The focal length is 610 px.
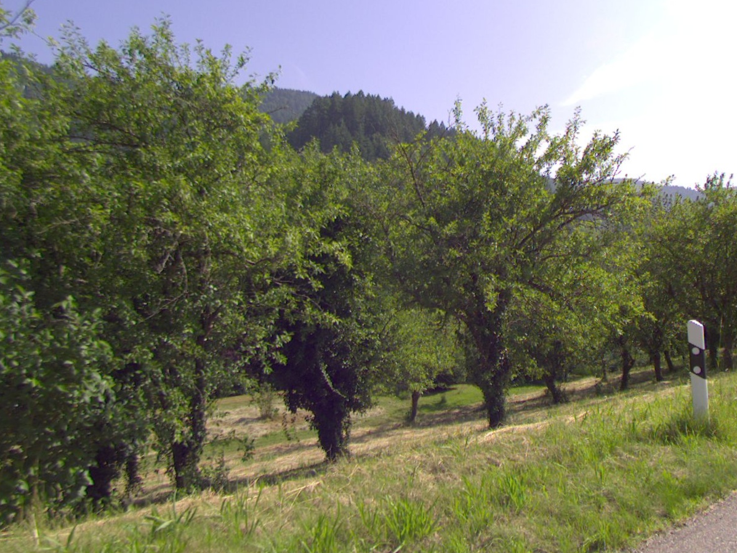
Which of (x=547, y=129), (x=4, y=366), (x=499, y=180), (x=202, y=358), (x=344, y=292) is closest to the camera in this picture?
(x=4, y=366)

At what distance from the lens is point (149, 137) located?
24.9ft

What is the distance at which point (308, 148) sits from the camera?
12.5 metres

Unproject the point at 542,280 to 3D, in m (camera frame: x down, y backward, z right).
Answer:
(0.06, -8.96, 2.60)

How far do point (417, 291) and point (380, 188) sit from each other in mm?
2776

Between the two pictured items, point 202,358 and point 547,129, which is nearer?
point 202,358

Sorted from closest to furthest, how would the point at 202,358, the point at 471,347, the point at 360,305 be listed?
the point at 202,358 → the point at 471,347 → the point at 360,305

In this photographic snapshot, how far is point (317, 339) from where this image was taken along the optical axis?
41.3ft

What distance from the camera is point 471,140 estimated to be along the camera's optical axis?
9.87m

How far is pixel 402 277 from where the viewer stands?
960 centimetres

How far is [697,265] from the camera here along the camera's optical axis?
17.1m

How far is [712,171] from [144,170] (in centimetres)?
1636

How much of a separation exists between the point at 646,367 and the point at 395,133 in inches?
1438

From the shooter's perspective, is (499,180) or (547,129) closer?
(547,129)

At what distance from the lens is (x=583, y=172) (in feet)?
30.1

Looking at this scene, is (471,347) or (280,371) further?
(280,371)

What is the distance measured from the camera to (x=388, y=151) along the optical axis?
406 inches

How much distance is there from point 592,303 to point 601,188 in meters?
3.07

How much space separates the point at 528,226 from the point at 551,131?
1826mm

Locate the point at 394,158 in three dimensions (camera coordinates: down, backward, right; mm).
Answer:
(-1934, -10387, 468)

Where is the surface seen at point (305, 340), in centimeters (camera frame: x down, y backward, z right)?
(138, -1385, -138)

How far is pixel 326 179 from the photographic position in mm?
12677

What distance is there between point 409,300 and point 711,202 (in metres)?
11.9
